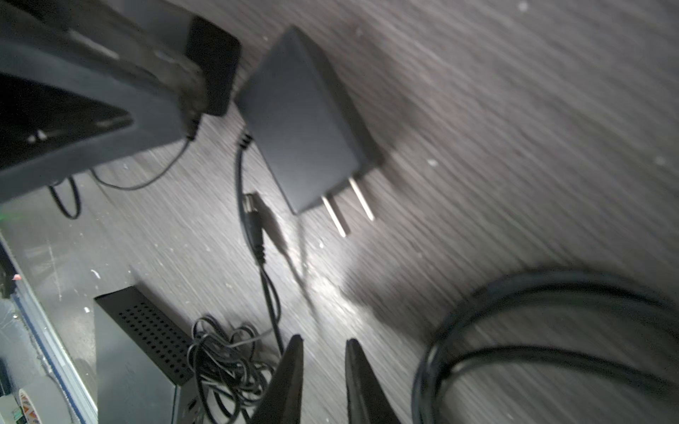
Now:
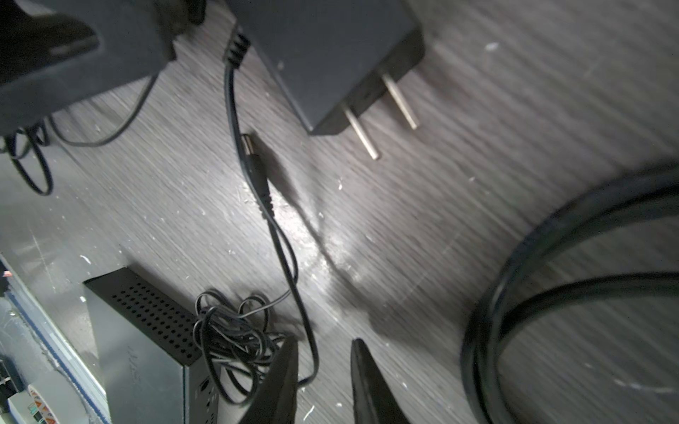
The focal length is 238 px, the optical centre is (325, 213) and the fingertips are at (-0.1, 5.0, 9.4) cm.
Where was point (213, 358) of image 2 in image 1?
[203, 380]
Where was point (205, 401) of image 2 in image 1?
[191, 421]
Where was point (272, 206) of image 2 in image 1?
[264, 254]
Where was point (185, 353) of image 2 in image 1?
[178, 373]
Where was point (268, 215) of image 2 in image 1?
[259, 264]
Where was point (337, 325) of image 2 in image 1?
[313, 360]
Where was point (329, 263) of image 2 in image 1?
[309, 305]
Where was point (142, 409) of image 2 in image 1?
[131, 422]
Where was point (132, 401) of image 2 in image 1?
[122, 415]
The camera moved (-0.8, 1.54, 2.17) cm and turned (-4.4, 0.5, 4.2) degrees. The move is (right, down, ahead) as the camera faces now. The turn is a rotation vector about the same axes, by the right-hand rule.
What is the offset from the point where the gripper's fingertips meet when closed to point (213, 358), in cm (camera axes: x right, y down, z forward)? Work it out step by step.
Same point in image 1: (203, 380)
Lens distortion: small
With the camera's turn undone = (203, 380) rotated by (4.4, -0.5, -4.2) degrees = (218, 363)
Parallax in x = 218 - 213 = 5 px, too small to triangulate
Estimated depth ~ 13.7 cm
Right of the camera ~ -6.4 cm
Down from the camera ~ 7.8 cm
Offset = (right, down, depth) - fingertips = (-6.4, 7.8, 13.7) - (-0.1, 5.0, 9.4) = (-6.3, 2.8, 4.3) cm
Is that point where the fingertips would close? no
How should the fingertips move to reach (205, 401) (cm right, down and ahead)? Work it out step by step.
Same point in image 1: (191, 421)
Lens distortion: small
With the camera's turn undone = (191, 421) rotated by (4.4, -0.5, -4.2) degrees = (211, 400)
Parallax in x = 211 - 205 = 6 px, too small to triangulate
Estimated depth ~ 16.1 cm
Right of the camera ~ -8.0 cm
Down from the camera ~ 11.9 cm
Offset = (right, down, depth) - fingertips = (-8.0, 11.9, 16.1) - (-0.1, 5.0, 9.4) = (-7.9, 6.9, 6.7) cm
Is that point where the fingertips would close? no
